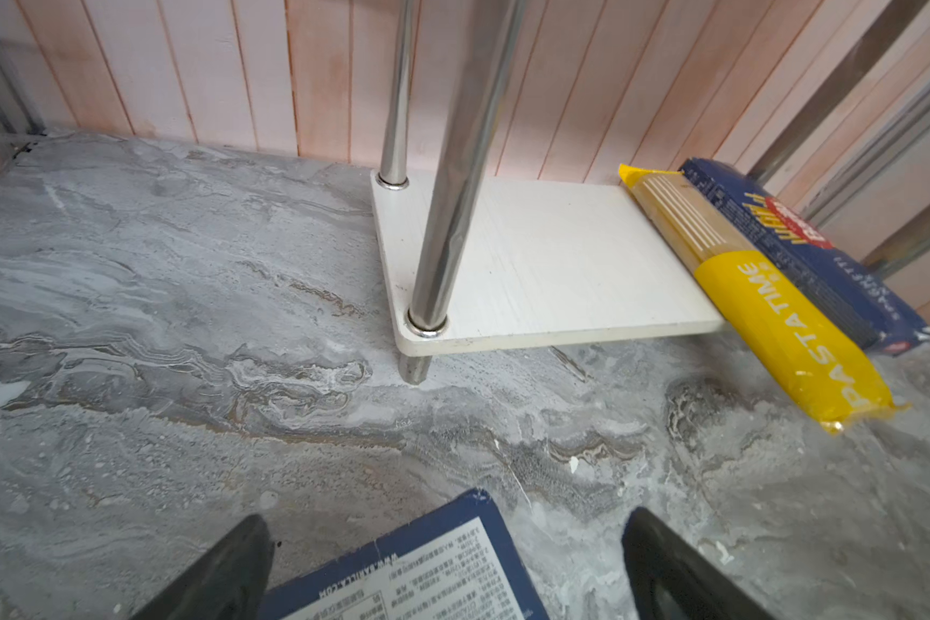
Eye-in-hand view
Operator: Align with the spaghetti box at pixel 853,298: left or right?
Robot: right
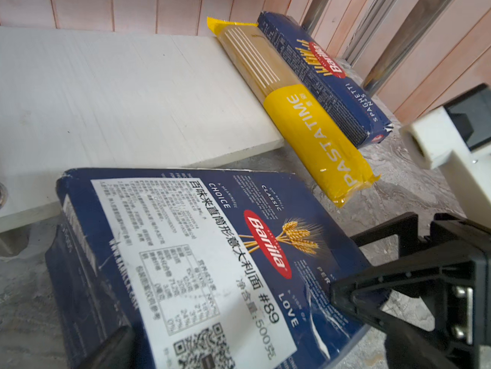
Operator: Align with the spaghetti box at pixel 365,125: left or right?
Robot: right
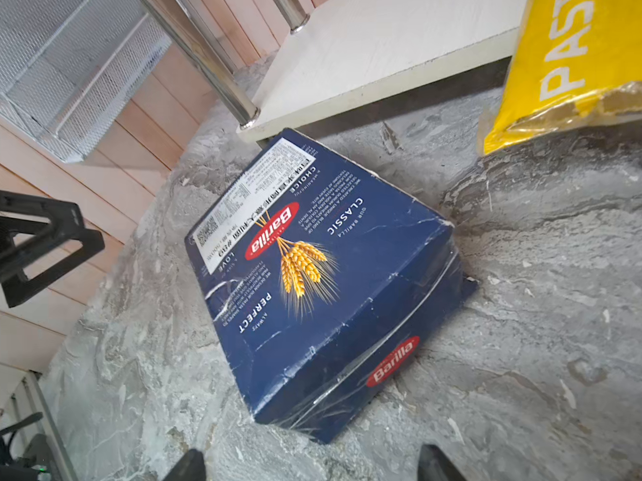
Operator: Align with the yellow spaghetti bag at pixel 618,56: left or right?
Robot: right
